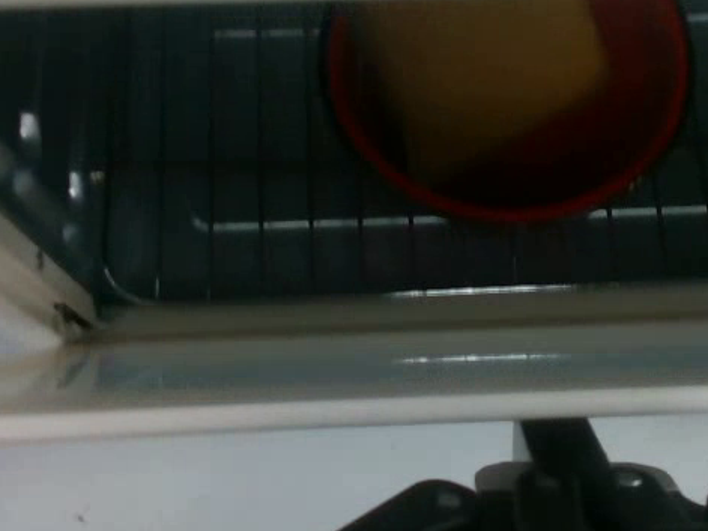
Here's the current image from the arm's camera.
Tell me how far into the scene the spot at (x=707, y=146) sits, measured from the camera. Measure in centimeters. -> 43.6
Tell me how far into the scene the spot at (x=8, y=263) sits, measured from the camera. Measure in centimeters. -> 30.5
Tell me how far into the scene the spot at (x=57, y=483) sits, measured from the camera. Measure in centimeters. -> 41.5
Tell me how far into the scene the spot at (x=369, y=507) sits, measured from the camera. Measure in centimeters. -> 40.5
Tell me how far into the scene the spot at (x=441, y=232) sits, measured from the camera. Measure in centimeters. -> 42.9
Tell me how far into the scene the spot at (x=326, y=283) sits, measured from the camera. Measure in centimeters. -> 42.6
